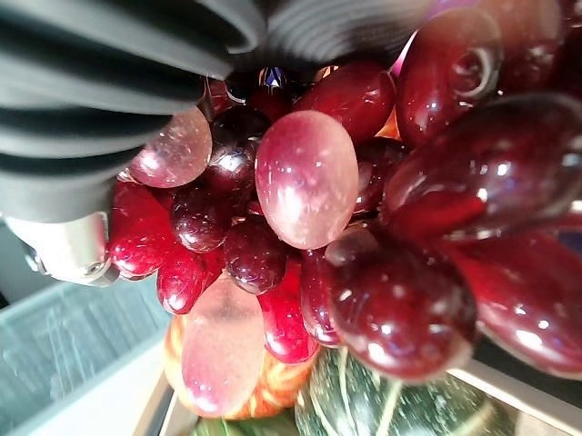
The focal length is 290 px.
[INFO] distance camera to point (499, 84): 7.1 cm
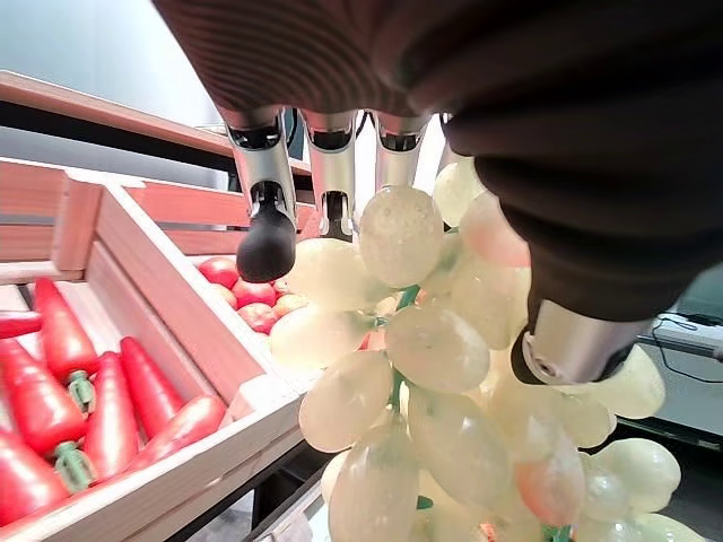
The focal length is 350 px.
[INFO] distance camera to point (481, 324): 11.4 cm
